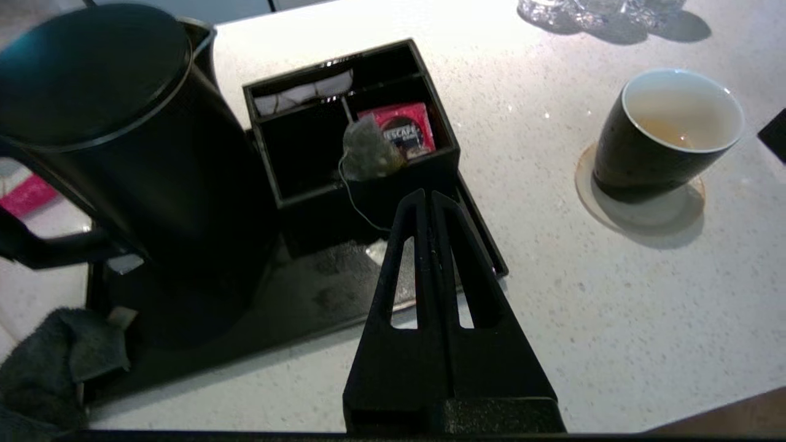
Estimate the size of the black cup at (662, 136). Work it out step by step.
Actual span ≈ 9.3 cm
Edge pixels: (624, 86), (692, 177)
Span in pixels = √((692 − 624)² + (177 − 86)²) = 114 px
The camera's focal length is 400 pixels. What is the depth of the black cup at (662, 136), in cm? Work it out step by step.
Depth = focal length × actual span / span in pixels = 400 × 9.3 / 114 = 32.6 cm
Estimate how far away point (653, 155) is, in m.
0.312
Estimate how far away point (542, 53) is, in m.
0.496
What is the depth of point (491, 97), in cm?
46.3
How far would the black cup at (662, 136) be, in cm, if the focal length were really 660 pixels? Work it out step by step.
Depth = focal length × actual span / span in pixels = 660 × 9.3 / 114 = 53.8 cm
